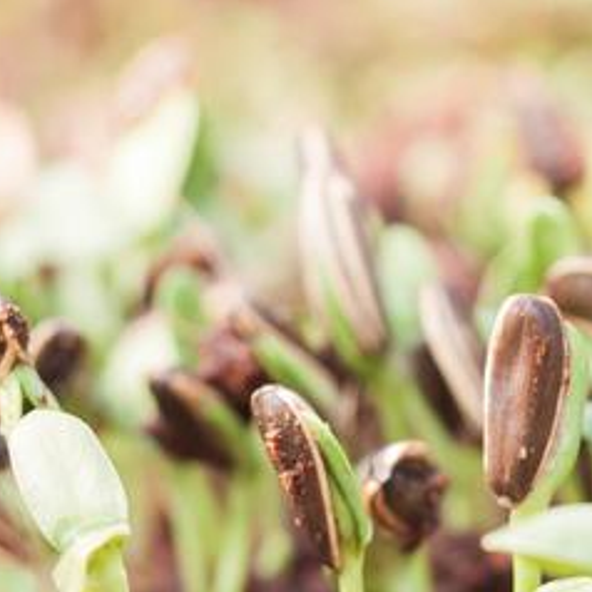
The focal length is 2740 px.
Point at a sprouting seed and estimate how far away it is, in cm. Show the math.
Pixel: (523, 394)
Opposite edges: (511, 503), (536, 297)
Size in the image = √((536 - 511)² + (503 - 297)²) = 208 px
True size ≈ 1.2 cm
Depth = focal length · true size / size in the image = 2740 · 1.2 / 208 = 15.8 cm
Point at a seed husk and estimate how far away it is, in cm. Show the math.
Pixel: (337, 245)
Opposite edges: (309, 133), (364, 354)
Size in the image = √((364 - 309)² + (354 - 133)²) = 228 px
True size ≈ 1.6 cm
Depth = focal length · true size / size in the image = 2740 · 1.6 / 228 = 19.2 cm
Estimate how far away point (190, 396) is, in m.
0.190
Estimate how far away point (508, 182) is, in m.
0.242
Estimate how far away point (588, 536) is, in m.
0.135
